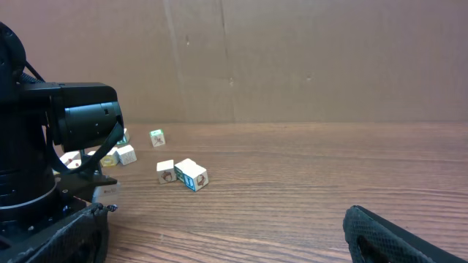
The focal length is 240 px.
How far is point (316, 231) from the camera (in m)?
0.305
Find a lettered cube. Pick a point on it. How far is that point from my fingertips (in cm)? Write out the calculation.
Where the fingertips would meet: at (231, 217), depth: about 9.5 cm
Lettered cube: at (195, 174), depth: about 39.8 cm
Forward = object depth - fingertip depth = 39.8 - 9.5 = 30.3 cm
Right of the fingertips: about -6.1 cm
Down from the fingertips: about 4.0 cm
Straight-line distance = sqrt(forward^2 + right^2 + down^2) = sqrt(30.3^2 + (-6.1)^2 + 4.0^2) = 31.2 cm
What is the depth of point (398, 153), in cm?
43.9
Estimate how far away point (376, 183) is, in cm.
37.4
